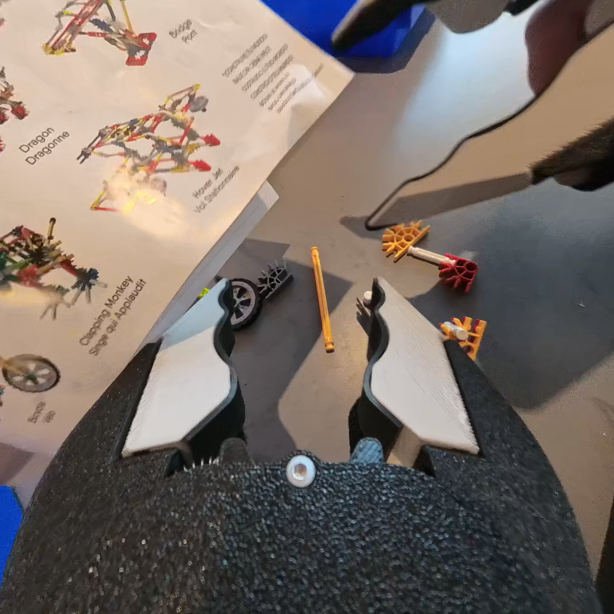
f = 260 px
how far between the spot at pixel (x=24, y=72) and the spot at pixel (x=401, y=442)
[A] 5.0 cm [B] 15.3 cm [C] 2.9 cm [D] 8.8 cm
[B]

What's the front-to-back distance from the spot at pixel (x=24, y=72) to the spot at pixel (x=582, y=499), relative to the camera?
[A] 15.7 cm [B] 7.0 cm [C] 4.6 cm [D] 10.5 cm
[C]

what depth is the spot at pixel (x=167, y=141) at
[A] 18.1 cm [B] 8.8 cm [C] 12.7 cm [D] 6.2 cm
[B]

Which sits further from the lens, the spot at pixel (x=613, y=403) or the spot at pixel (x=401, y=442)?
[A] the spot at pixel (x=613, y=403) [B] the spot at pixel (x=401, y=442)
[A]

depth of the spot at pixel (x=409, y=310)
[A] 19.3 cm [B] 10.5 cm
[B]

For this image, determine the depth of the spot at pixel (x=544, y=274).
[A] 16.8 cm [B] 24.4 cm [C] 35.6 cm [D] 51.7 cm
[A]

